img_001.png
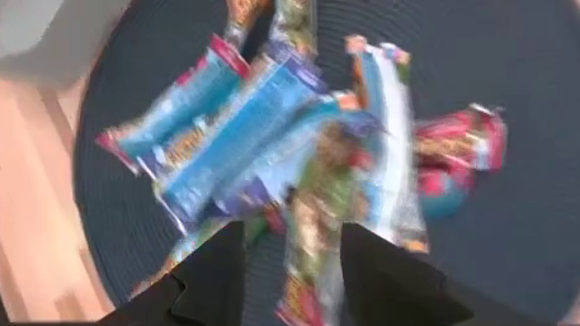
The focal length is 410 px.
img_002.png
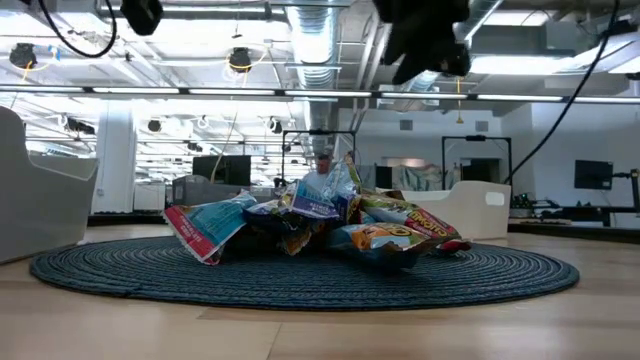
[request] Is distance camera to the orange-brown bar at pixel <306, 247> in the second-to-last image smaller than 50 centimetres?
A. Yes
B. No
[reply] A
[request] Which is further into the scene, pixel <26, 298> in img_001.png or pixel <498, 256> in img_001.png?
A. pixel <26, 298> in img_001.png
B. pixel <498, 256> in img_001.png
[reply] A
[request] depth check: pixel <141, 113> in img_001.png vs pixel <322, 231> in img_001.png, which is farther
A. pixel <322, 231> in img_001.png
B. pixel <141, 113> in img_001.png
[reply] B
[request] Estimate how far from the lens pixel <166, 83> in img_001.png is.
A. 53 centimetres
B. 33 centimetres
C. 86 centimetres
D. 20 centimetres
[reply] B
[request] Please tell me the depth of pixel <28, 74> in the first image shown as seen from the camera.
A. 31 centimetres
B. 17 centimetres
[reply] A
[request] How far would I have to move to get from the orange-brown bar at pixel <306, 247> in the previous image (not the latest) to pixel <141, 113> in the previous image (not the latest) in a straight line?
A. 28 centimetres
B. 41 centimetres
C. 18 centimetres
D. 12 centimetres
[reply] C
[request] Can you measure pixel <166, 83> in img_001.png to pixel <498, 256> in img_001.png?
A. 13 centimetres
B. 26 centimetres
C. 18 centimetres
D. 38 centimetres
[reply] B
